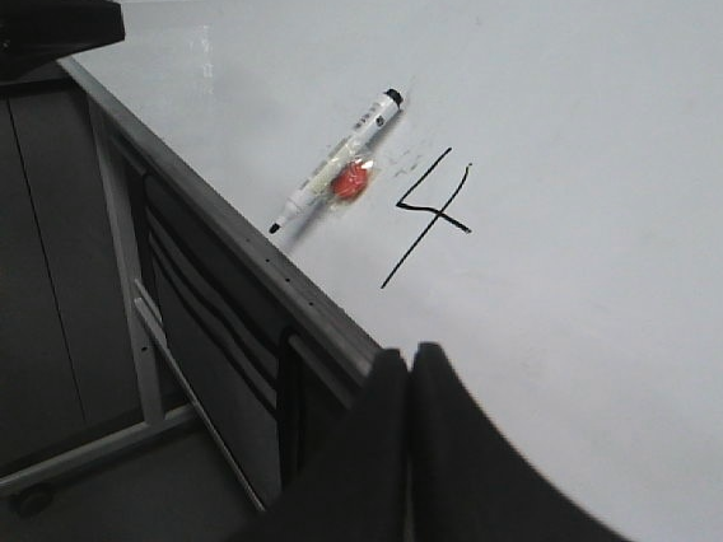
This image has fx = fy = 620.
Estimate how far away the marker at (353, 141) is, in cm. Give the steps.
True size: about 13.0 cm
Endpoints: (270, 232), (399, 93)
Size in pixels = sqrt((399 - 270)^2 + (232 - 93)^2) = 190 px
Depth = focal length * true size / size in pixels = 620 * 13.0 / 190 = 42.4 cm
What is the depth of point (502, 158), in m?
0.38
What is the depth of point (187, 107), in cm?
61.0
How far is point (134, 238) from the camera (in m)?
1.09
